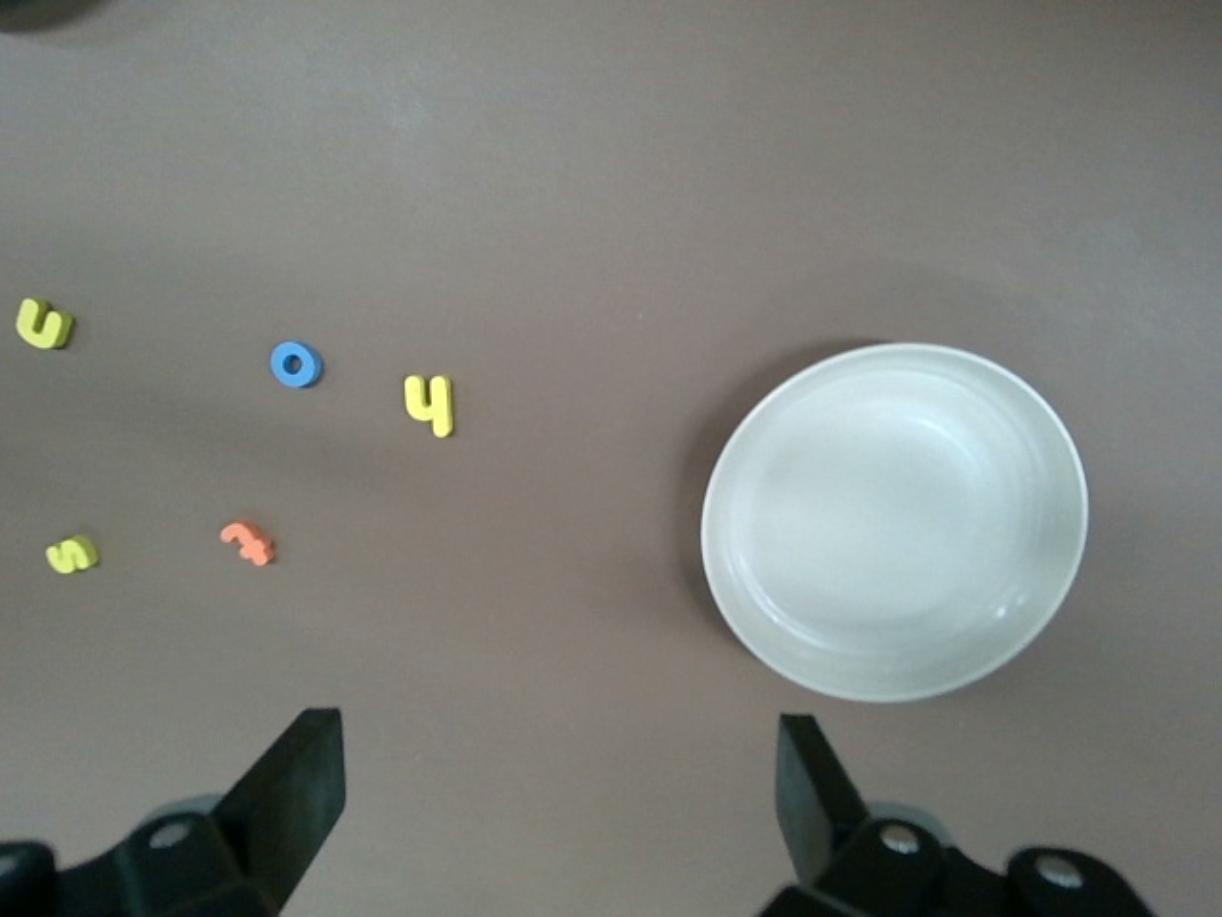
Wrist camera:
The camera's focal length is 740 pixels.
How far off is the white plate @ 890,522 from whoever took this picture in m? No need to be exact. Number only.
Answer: 0.41
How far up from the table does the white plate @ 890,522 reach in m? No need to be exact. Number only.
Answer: 0.02
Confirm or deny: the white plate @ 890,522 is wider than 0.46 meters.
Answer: no
